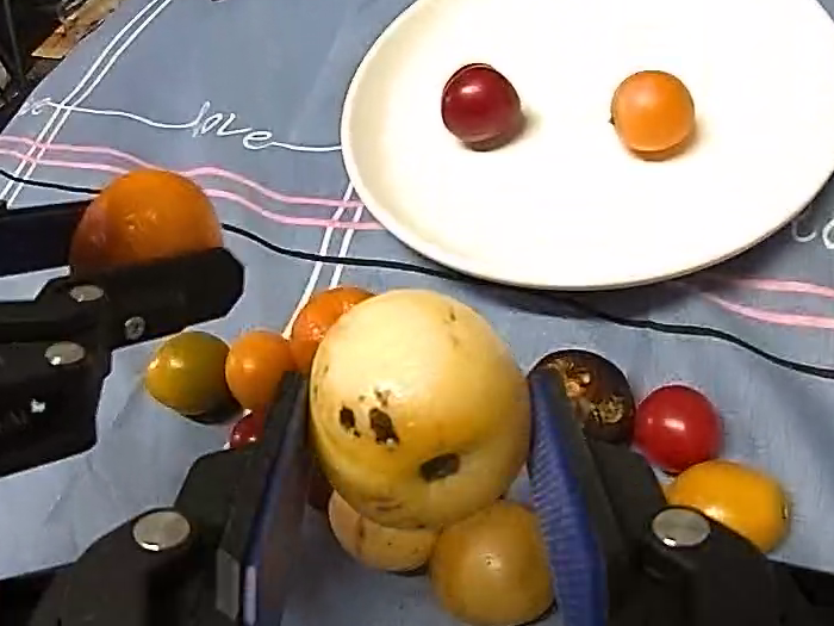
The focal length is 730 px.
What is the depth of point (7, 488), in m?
0.32
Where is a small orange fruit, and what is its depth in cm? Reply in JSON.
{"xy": [655, 118], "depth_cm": 31.3}
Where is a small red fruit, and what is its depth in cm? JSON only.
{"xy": [477, 101], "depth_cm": 34.7}
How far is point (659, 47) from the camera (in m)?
0.38
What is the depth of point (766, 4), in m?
0.35
